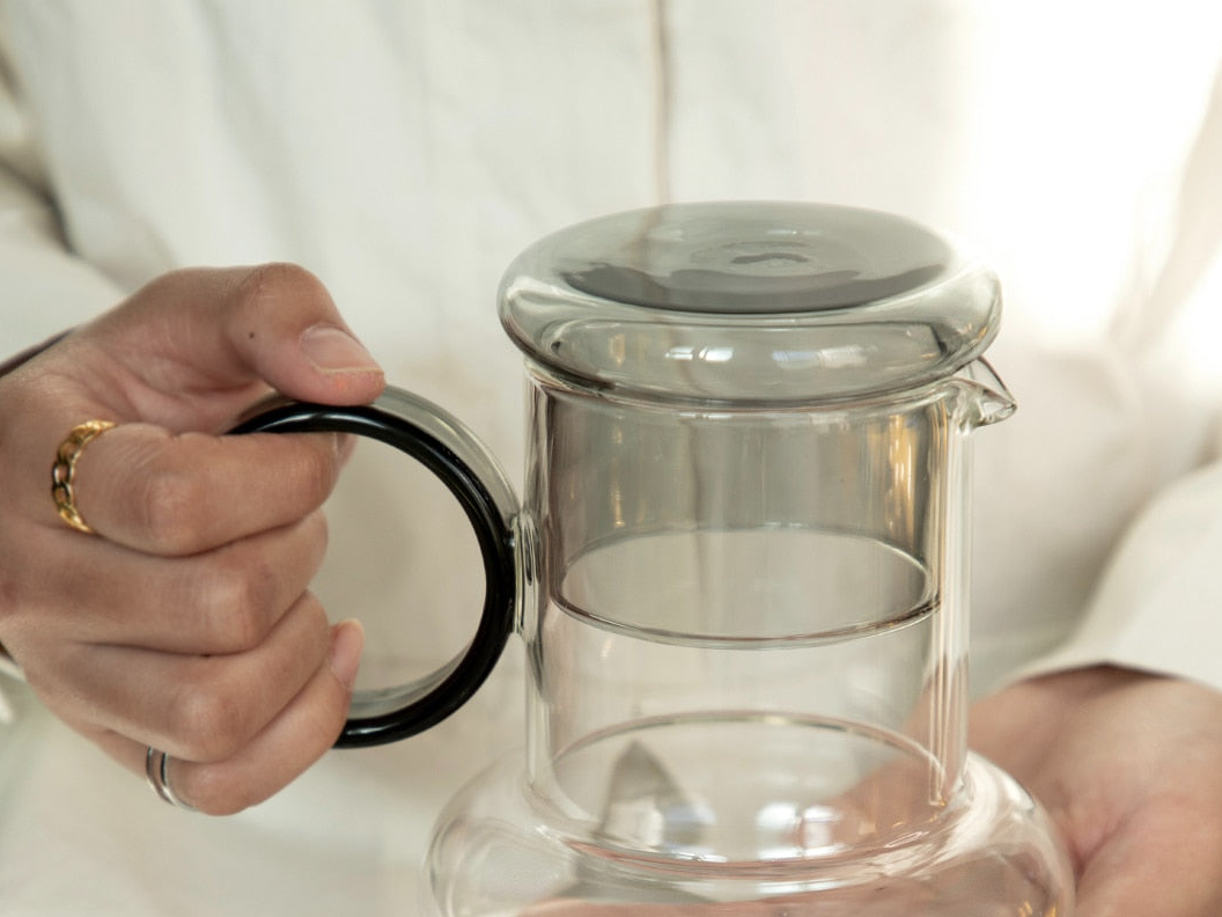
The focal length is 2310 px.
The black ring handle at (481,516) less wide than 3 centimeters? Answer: No.
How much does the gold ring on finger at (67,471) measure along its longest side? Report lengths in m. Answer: 0.020
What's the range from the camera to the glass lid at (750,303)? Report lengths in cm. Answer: 37.7
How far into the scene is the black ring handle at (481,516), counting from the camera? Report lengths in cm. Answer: 41.9
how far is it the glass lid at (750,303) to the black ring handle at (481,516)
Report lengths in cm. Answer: 7.0
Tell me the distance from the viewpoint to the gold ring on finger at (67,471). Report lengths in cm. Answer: 44.0
